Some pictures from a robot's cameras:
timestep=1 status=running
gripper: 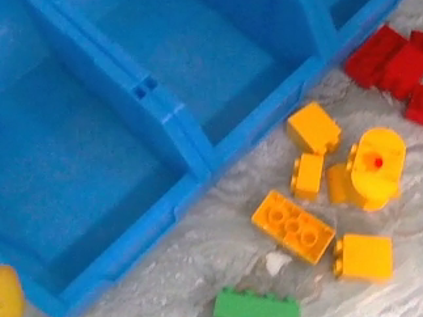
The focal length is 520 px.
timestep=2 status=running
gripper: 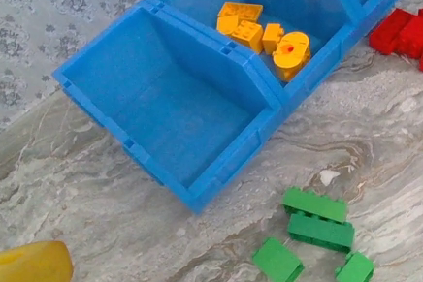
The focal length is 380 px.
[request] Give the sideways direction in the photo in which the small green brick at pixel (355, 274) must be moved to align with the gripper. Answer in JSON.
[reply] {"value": "left"}
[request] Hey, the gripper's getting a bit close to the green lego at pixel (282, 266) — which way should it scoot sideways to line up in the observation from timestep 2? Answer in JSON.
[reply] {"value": "right"}
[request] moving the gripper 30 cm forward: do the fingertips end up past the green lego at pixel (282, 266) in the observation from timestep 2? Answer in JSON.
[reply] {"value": true}
